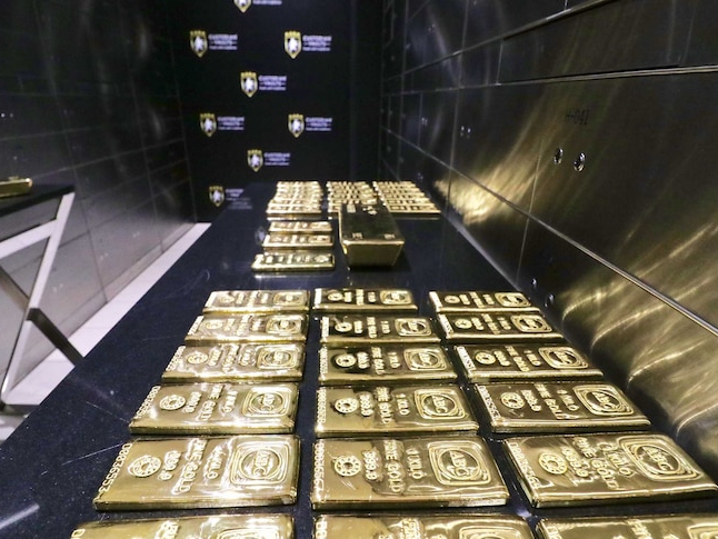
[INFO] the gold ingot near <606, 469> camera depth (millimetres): 286
